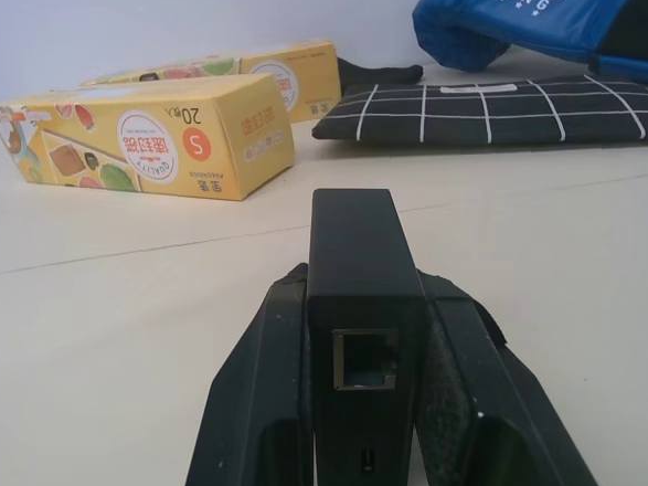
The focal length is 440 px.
The spot at column 170, row 143 or the spot at column 17, row 108: which one is farther away from the camera?
(A) the spot at column 170, row 143
(B) the spot at column 17, row 108
(B)
How far is it from the spot at column 246, row 107 over to the spot at column 307, row 86?
(A) 1.3 inches
(B) 0.6 inches
(C) 2.8 inches
(D) 6.0 inches
(D)
depth from camera for the spot at column 268, row 127
(A) 16.3 inches
(B) 7.4 inches
(C) 11.0 inches
(C)
Quick check: how far is the spot at column 268, row 127 from the spot at column 258, row 160?
0.9 inches
How far does the camera sit from the spot at column 258, row 160?
(A) 10.8 inches
(B) 5.6 inches
(A)
Give me the depth of the spot at column 307, row 86.
(A) 29.0 inches
(B) 15.6 inches
(B)
Estimate, in the real 3D scene, the distance from the spot at column 170, row 143 to the spot at column 274, row 307.
(A) 4.8 inches
(B) 8.8 inches
(B)
